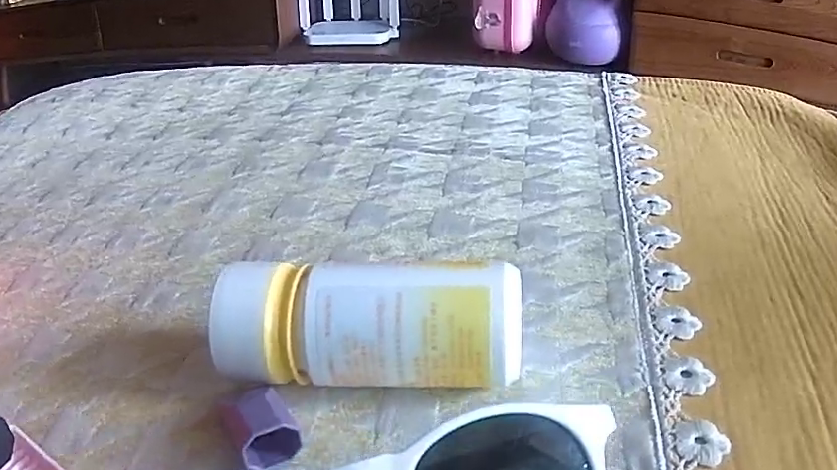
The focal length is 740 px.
Which is bigger in real life, the bottle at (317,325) or the purple cap at (257,419)? the bottle
In the image, should the bottle move up or down to reach the purple cap at (257,419)? down
Which lateral direction should the purple cap at (257,419) be displaced in so that it is horizontally centred in the frame, the camera remaining stationary? right
